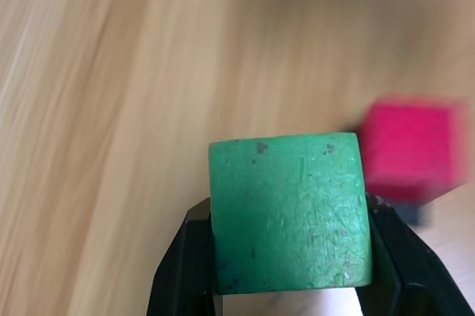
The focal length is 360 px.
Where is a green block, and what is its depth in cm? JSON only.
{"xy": [290, 220], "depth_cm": 10.0}
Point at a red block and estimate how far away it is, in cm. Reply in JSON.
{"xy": [412, 147], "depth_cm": 16.9}
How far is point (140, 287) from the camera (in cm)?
20.3
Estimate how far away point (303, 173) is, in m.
0.102
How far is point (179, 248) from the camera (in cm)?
9.8
